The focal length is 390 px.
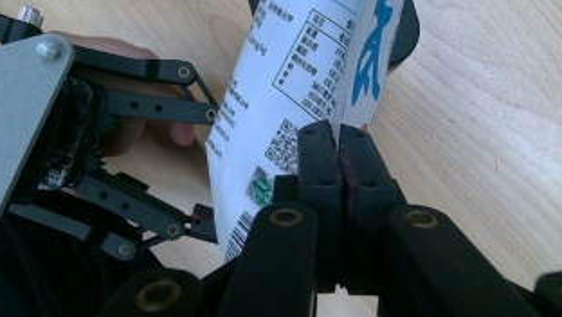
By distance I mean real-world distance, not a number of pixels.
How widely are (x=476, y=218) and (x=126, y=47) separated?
234 millimetres

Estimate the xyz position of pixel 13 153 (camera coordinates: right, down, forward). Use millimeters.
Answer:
(-82, -2, 123)

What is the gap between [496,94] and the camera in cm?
24.6

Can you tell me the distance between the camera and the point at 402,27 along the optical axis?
0.569 feet

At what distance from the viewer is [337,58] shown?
12.4 centimetres

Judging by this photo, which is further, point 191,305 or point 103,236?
point 103,236

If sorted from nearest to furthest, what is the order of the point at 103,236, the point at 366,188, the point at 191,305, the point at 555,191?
the point at 191,305 < the point at 366,188 < the point at 103,236 < the point at 555,191

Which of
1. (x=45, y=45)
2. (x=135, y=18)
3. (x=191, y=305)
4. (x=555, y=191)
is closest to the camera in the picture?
(x=191, y=305)

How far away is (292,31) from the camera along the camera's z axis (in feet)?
0.411

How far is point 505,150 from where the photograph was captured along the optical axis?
0.809 feet

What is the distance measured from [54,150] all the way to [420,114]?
0.206 meters

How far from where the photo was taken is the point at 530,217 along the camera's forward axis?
0.807 feet

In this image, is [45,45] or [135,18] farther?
[135,18]

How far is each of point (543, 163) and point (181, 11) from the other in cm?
26.2

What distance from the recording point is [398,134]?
255 millimetres

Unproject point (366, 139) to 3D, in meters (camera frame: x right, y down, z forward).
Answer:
(0.022, -0.005, 0.101)

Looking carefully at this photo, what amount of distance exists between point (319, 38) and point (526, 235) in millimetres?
211

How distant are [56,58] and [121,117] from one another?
70mm

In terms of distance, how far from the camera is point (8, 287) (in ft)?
0.932

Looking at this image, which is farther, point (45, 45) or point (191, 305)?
point (45, 45)

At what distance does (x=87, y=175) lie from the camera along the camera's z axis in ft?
0.570

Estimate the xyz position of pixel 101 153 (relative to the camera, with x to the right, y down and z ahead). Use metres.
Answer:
(-0.089, -0.002, 0.199)

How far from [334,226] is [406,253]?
0.74 inches
